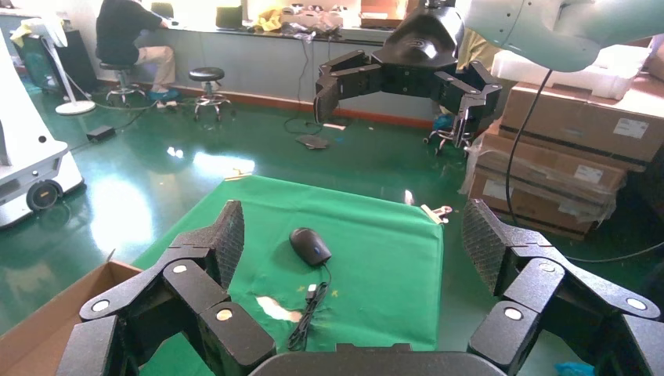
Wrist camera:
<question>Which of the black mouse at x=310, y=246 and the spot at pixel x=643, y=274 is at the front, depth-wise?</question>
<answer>The black mouse at x=310, y=246</answer>
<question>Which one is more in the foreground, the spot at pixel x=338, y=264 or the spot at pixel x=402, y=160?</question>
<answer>The spot at pixel x=338, y=264</answer>
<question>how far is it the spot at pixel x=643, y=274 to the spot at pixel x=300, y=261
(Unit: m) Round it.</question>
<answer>1.7 m</answer>
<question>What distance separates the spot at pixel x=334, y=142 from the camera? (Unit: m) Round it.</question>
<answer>2.7 m</answer>
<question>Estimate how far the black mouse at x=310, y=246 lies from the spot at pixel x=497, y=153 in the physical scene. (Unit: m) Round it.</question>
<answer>1.4 m</answer>
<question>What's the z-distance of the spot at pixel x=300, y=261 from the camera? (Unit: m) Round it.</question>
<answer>0.7 m</answer>
